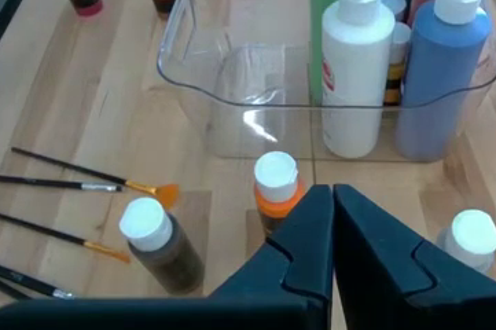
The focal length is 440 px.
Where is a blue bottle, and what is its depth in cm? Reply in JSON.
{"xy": [454, 24], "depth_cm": 28.0}
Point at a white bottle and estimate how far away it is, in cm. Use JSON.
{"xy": [359, 18], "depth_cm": 28.0}
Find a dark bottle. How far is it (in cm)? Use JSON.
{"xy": [160, 245], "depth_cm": 26.7}
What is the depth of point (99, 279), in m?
0.34
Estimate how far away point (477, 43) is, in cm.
28.0
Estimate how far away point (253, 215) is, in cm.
37.1
